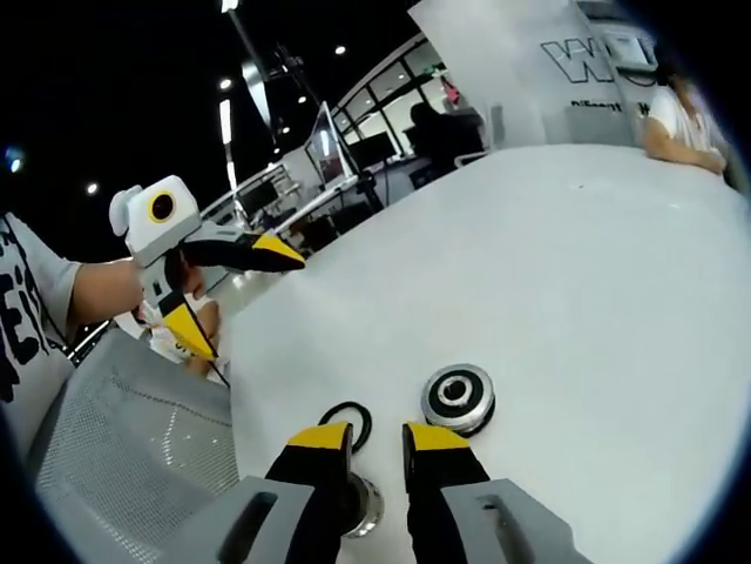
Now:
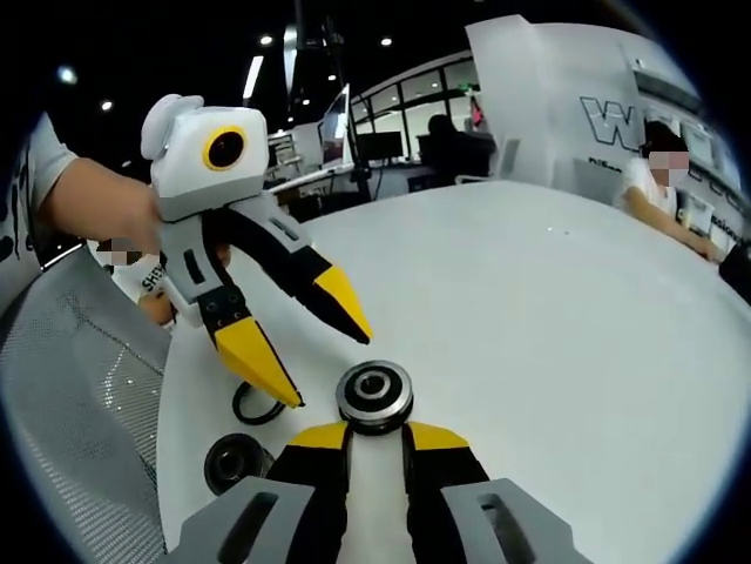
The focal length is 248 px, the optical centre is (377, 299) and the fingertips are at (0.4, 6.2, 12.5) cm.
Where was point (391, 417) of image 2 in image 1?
[478, 419]
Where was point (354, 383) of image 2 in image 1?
[437, 392]
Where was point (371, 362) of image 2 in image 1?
[449, 367]
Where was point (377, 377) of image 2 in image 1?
[458, 382]
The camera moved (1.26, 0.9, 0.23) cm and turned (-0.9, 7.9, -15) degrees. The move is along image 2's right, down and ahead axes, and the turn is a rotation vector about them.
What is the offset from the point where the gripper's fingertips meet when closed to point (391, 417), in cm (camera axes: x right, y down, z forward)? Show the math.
Same point in image 1: (478, 419)
Lens distortion: too large to triangulate
Estimated depth ≈ 11.4 cm
Right of the camera ≈ 0.7 cm
Down from the camera ≈ 5.8 cm
Offset = (right, down, depth) - fingertips = (0.7, 5.8, 11.4) - (0.4, 6.2, 12.5) = (0.3, -0.4, -1.1) cm
Between the fingers? yes
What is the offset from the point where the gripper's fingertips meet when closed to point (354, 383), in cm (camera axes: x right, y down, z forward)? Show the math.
Same point in image 1: (437, 392)
Lens distortion: too large to triangulate
Estimated depth ≈ 13.2 cm
Right of the camera ≈ -1.3 cm
Down from the camera ≈ 4.7 cm
Offset = (right, down, depth) - fingertips = (-1.3, 4.7, 13.2) - (0.4, 6.2, 12.5) = (-1.7, -1.5, 0.7) cm
Between the fingers? maybe
